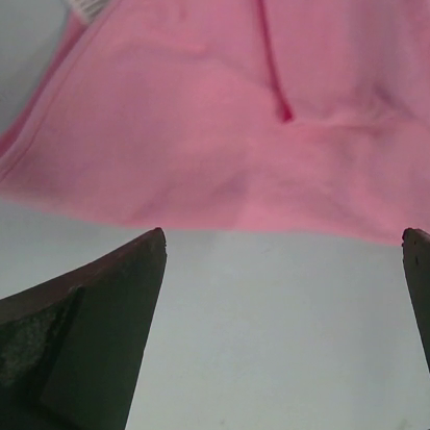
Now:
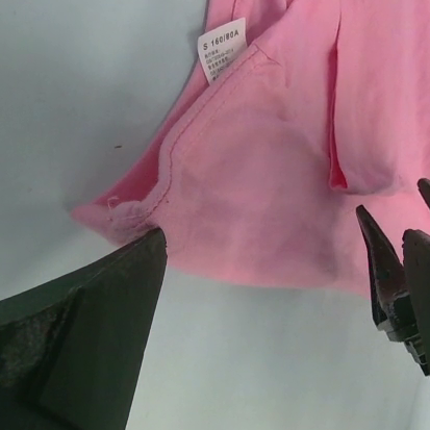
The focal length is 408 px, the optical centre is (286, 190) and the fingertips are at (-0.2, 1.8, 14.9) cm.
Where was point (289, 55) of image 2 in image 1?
out of view
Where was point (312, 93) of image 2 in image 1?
[230, 20]
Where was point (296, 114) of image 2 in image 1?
[207, 44]
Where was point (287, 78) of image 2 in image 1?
[183, 7]
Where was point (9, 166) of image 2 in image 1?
out of view
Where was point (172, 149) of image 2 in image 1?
[54, 97]
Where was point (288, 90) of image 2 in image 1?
[187, 19]
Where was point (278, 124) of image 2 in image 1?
[183, 57]
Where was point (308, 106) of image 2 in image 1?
[225, 35]
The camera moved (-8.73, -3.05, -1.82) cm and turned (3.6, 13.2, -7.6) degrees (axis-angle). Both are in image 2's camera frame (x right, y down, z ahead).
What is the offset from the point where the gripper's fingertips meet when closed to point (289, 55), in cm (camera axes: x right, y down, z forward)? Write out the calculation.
Same point in image 1: out of view, so can't triangulate
Estimated depth ≈ 21.5 cm
Right of the camera = (x - centre x) × depth / focal length = (289 - 286) × 21.5 / 408 = 0.2 cm
Down from the camera = (y - centre y) × depth / focal length = (55 - 190) × 21.5 / 408 = -7.1 cm
Offset = (right, down, depth) - fingertips = (0.2, -7.1, 21.5) - (-0.2, 1.8, 14.9) = (0.4, -8.9, 6.6) cm
Between the fingers? no
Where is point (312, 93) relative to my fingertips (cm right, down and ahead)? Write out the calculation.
Same point in image 1: (230, 20)
Lens distortion: small
With the camera's turn undone = (230, 20) rotated by (-3.6, -13.2, 7.6) degrees = (155, 29)
Shift in x = 155 - 312 = -157 px
Pixels from centre = 155 - 286 = -131 px
Depth = (focal length × move right - pixels from centre × move ahead) / shift = (408 × (-8.73) - (-131) × (-1.82)) / (-157) = (-3561.84 - 238.42) / (-157) = -3800.26 / (-157) = 24.2 cm
Right of the camera = (x - centre x) × depth / focal length = (312 - 286) × 24.2 / 408 = 1.5 cm
Down from the camera = (y - centre y) × depth / focal length = (93 - 190) × 24.2 / 408 = -5.8 cm
Offset = (right, down, depth) - fingertips = (1.5, -5.8, 24.2) - (-0.2, 1.8, 14.9) = (1.7, -7.6, 9.3) cm
Between the fingers? no
